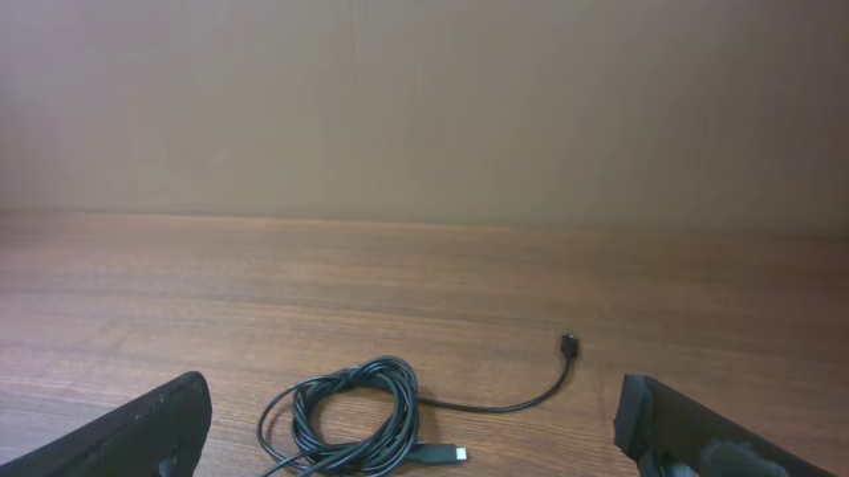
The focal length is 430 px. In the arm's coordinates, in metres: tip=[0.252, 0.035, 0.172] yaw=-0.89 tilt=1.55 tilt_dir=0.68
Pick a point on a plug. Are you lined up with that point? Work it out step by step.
Plug: pixel (571, 346)
Going straight down, the gripper lands: below the image
Offset right in the image ≈ 0.124 m
Offset up in the image ≈ 0.229 m
Image right, in the arm's axes = (cos(yaw), sin(yaw)) = (cos(-0.89), sin(-0.89)) = (0.629, -0.777)
Image up, in the arm's axes = (-sin(yaw), cos(yaw)) = (0.777, 0.629)
Move = offset right × image right + offset up × image up = 0.124 × (0.629, -0.777) + 0.229 × (0.777, 0.629) = (0.256, 0.048) m
Goal = tip + move = (0.252, 0.035) + (0.256, 0.048) = (0.508, 0.083) m
Distance to move = √(0.256² + 0.048²) = 0.260 m
Lined up (within 0.02 m)? 0.260 ≥ 0.02, so no
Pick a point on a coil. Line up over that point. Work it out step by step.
Coil: pixel (348, 418)
Going straight down, the gripper lands: below the image
Offset right in the image ≈ -0.063 m
Offset up in the image ≈ 0.160 m
Image right, in the arm's axes = (cos(yaw), sin(yaw)) = (cos(-0.89), sin(-0.89)) = (0.629, -0.777)
Image up, in the arm's axes = (-sin(yaw), cos(yaw)) = (0.777, 0.629)
Move = offset right × image right + offset up × image up = -0.063 × (0.629, -0.777) + 0.160 × (0.777, 0.629) = (0.085, 0.150) m
Goal = tip + move = (0.252, 0.035) + (0.085, 0.150) = (0.337, 0.185) m
Distance to move = √(0.085² + 0.150²) = 0.172 m
Already lined up (within 0.02 m)? 0.172 ≥ 0.02, so no
